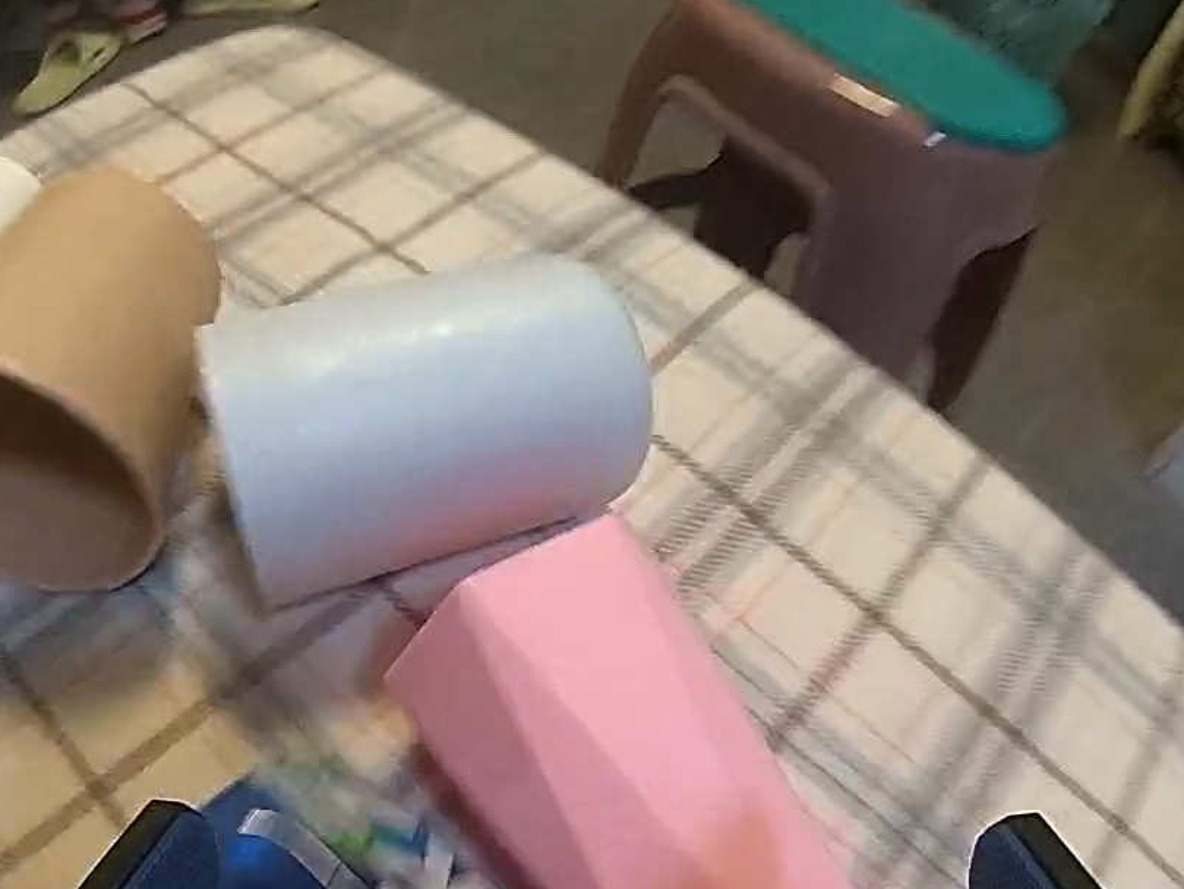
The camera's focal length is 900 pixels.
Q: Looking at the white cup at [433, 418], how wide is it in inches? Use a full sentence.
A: The true width of the white cup at [433, 418] is 2.6 in.
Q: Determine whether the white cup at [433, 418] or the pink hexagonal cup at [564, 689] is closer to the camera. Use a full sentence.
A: Of the white cup at [433, 418] and the pink hexagonal cup at [564, 689], nearest the camera position is the pink hexagonal cup.
